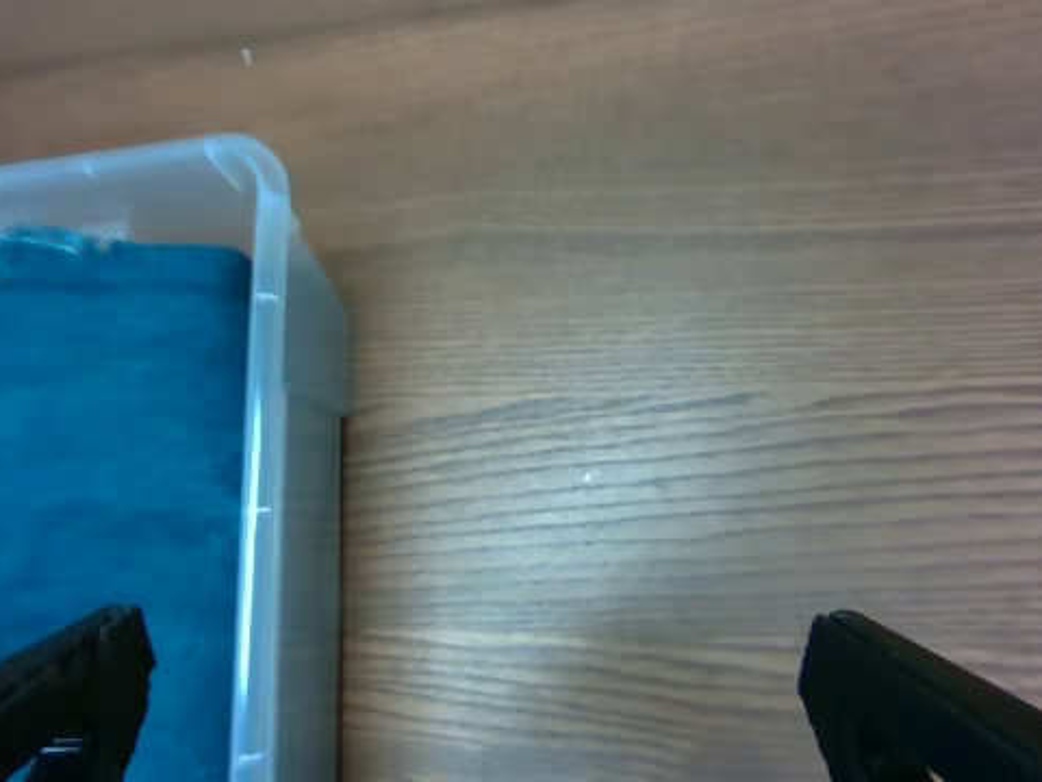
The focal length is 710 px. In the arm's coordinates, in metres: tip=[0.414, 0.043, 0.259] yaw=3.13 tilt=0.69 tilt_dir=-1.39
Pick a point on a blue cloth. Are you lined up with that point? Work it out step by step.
Blue cloth: pixel (64, 500)
Going straight down, the gripper lands at: (560, 587)
Gap right in the picture ≈ -0.192 m
Gap up in the picture ≈ 0.034 m
Picture right, in the arm's axes = (cos(yaw), sin(yaw)) = (cos(3.13), sin(3.13)) = (-1.000, 0.012)
Picture up, in the arm's axes = (-sin(yaw), cos(yaw)) = (-0.012, -1.000)
Move = gap right · picture right + gap up · picture up = -0.192 · (-1.000, 0.012) + 0.034 · (-0.012, -1.000) = (0.192, -0.036) m
Target = tip + move = (0.414, 0.043) + (0.192, -0.036) = (0.606, 0.007) m
Distance to move = √(0.192² + (-0.036)²) = 0.195 m
Lined up (within 0.02 m)? 0.195 ≥ 0.02, so no
